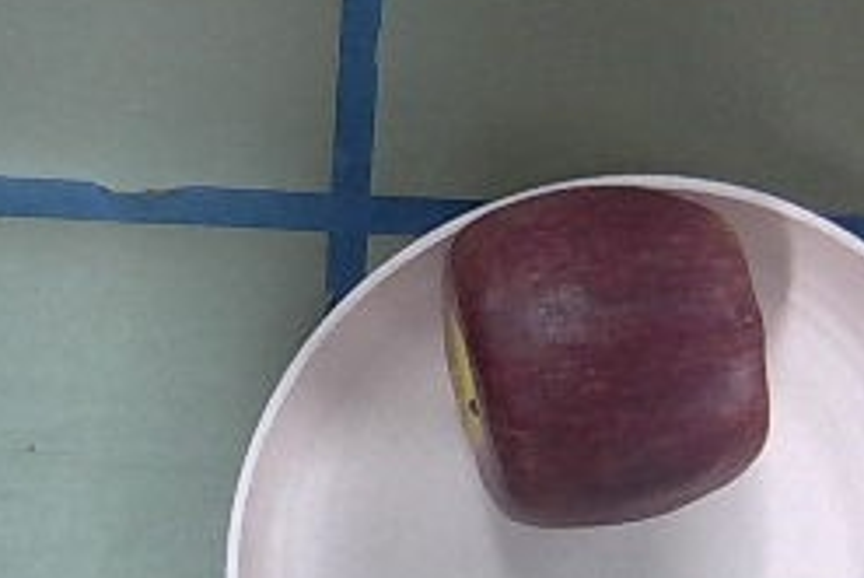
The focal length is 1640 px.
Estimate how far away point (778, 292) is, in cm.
40.6
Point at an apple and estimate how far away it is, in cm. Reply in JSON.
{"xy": [606, 324], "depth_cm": 33.9}
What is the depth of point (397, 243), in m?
0.414
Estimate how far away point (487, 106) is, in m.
0.407
